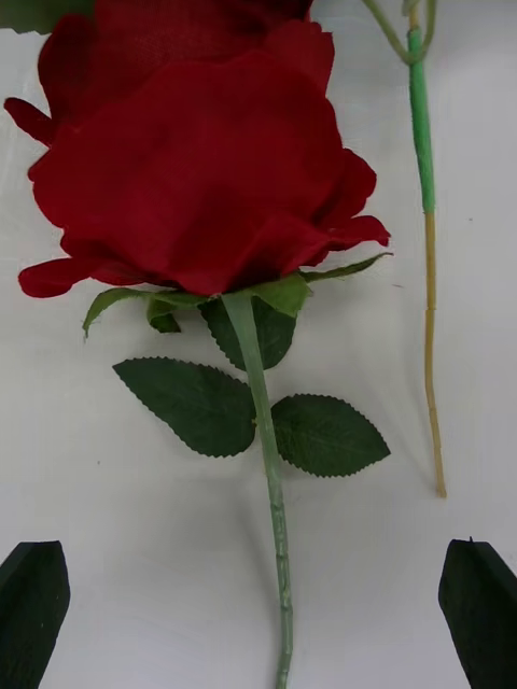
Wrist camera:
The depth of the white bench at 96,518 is 170 mm.
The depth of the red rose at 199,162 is 76 mm.
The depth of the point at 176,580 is 184 mm.
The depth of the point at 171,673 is 197 mm.
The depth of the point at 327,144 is 82 mm.
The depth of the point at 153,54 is 74 mm.
